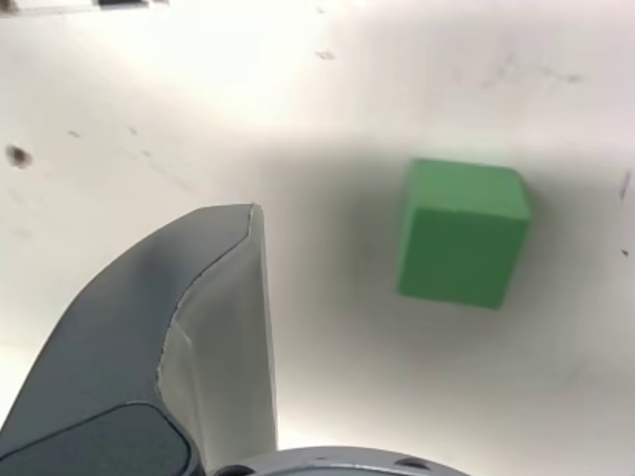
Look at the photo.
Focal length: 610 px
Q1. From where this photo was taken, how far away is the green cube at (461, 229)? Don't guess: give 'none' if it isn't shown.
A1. 8.4 in

